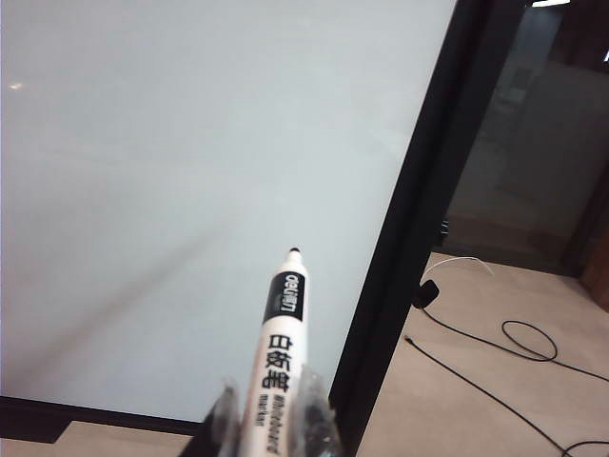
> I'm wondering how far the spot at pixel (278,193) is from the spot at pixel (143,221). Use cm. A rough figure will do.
Best guess: 10 cm.
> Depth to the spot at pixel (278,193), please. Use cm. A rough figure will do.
It's roughly 30 cm from the lens.
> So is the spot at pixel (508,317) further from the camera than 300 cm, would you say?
No.
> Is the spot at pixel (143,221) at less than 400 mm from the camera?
Yes.
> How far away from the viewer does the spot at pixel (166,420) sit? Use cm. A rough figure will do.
It's about 38 cm away.
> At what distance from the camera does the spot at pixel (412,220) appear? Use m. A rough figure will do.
It's 0.30 m away.
